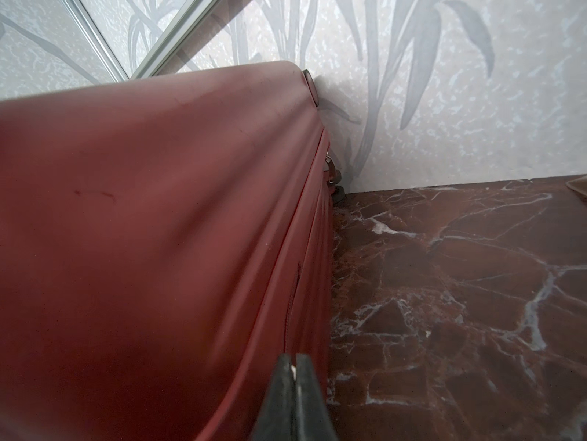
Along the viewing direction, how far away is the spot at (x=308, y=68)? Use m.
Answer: Depth: 0.430 meters.
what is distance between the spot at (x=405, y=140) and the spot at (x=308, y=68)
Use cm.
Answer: Roughly 20.1 centimeters.
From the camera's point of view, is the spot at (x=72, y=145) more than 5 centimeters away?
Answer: Yes.
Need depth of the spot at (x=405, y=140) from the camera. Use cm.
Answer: Depth: 40.5 centimeters.
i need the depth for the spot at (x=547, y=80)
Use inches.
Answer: Around 11.1 inches.
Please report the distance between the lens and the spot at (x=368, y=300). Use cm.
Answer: The depth is 27.7 centimeters.
